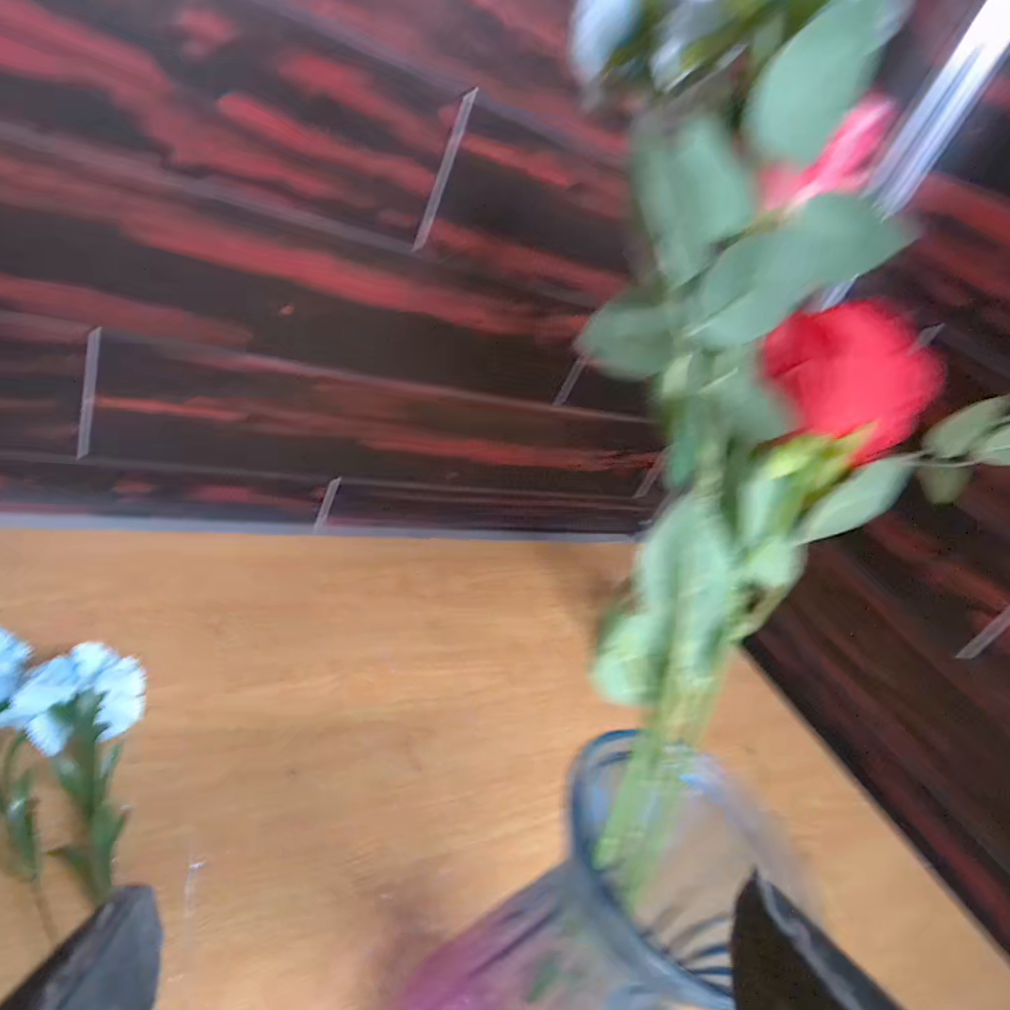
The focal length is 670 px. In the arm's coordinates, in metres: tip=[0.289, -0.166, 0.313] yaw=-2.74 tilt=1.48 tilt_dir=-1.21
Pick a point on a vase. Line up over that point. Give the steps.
Vase: pixel (536, 1006)
Going straight down, the gripper lands: below the picture
Offset right in the picture ≈ 0.109 m
Offset up in the picture ≈ 0.073 m
Picture right, in the arm's axes = (cos(yaw), sin(yaw)) = (cos(-2.74), sin(-2.74)) = (-0.920, -0.391)
Picture up, in the arm's axes = (-sin(yaw), cos(yaw)) = (0.391, -0.920)
Move = offset right * picture right + offset up * picture up = 0.109 * (-0.920, -0.391) + 0.073 * (0.391, -0.920) = (-0.072, -0.110) m
Goal = tip + move = (0.289, -0.166) + (-0.072, -0.110) = (0.217, -0.276) m
Length of the move = sqrt((-0.072)^2 + (-0.110)^2) = 0.131 m
Already lined up (within 0.02 m)? 0.131 >= 0.02, so no
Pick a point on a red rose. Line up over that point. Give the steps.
Red rose: pixel (855, 373)
Going straight down, the gripper lands: below the picture
Offset right in the picture ≈ 0.155 m
Offset up in the picture ≈ 0.198 m
Picture right, in the arm's axes = (cos(yaw), sin(yaw)) = (cos(-2.74), sin(-2.74)) = (-0.920, -0.391)
Picture up, in the arm's axes = (-sin(yaw), cos(yaw)) = (0.391, -0.920)
Move = offset right * picture right + offset up * picture up = 0.155 * (-0.920, -0.391) + 0.198 * (0.391, -0.920) = (-0.065, -0.243) m
Goal = tip + move = (0.289, -0.166) + (-0.065, -0.243) = (0.224, -0.409) m
Length of the move = sqrt((-0.065)^2 + (-0.243)^2) = 0.252 m
Already lined up (within 0.02 m)? 0.252 >= 0.02, so no
